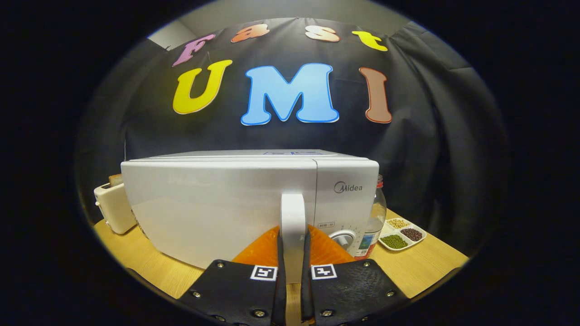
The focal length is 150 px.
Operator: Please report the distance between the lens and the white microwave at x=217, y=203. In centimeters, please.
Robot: 13.9 centimetres.
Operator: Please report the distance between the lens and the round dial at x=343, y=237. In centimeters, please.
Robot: 14.4 centimetres.
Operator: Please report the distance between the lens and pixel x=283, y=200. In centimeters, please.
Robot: 13.2 centimetres.
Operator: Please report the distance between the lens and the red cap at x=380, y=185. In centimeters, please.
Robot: 18.6 centimetres.
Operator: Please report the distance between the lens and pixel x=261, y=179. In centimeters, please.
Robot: 13.7 centimetres.
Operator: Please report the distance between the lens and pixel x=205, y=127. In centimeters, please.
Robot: 48.1 centimetres.
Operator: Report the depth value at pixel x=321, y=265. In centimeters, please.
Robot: 7.1 centimetres.
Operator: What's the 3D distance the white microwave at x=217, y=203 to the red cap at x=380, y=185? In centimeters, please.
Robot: 21.0 centimetres.
